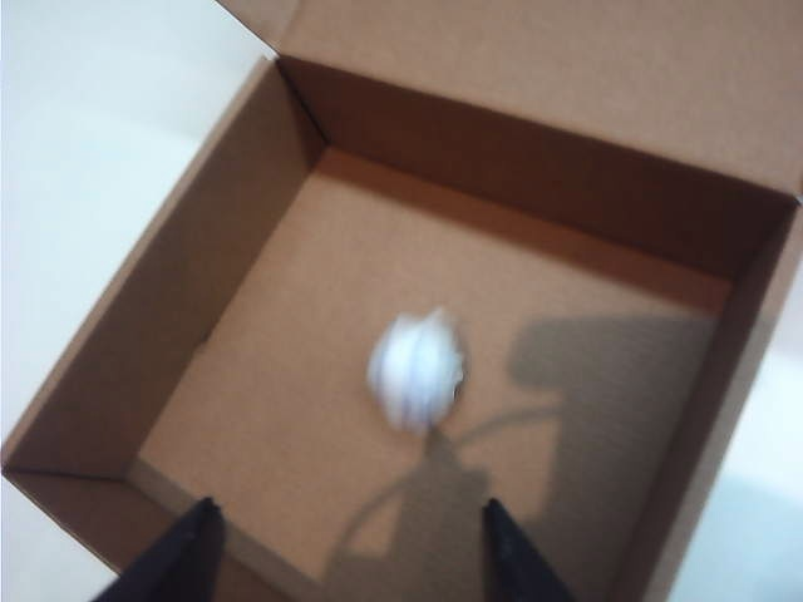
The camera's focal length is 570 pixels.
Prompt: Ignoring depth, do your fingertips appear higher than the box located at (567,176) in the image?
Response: No.

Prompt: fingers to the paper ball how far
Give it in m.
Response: It's 0.112 m.

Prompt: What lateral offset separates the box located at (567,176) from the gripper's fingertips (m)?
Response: Just about 0.066 m to the right.

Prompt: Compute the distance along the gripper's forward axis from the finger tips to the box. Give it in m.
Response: Around 0.147 m forward.

